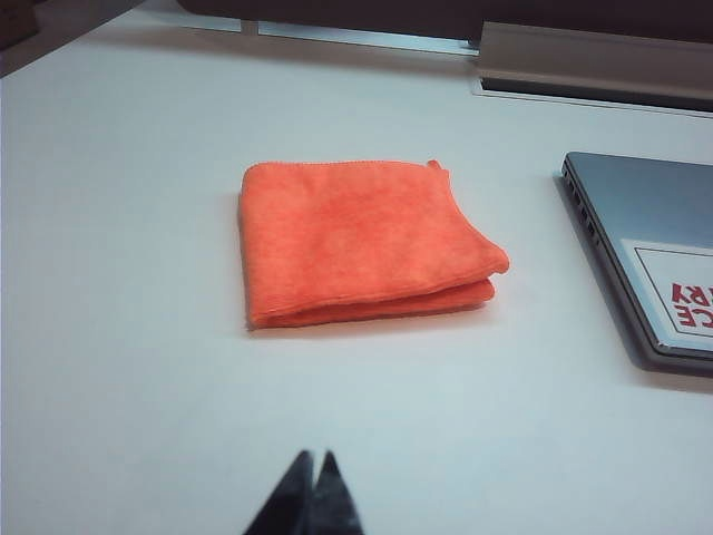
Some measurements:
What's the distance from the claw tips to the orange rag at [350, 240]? 0.228 m
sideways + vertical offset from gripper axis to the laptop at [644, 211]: 0.207 m to the right, 0.062 m down
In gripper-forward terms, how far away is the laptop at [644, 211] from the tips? 0.278 m
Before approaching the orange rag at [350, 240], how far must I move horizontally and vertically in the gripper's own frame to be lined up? 0.003 m to the left, 0.058 m down
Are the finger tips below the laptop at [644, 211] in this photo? yes
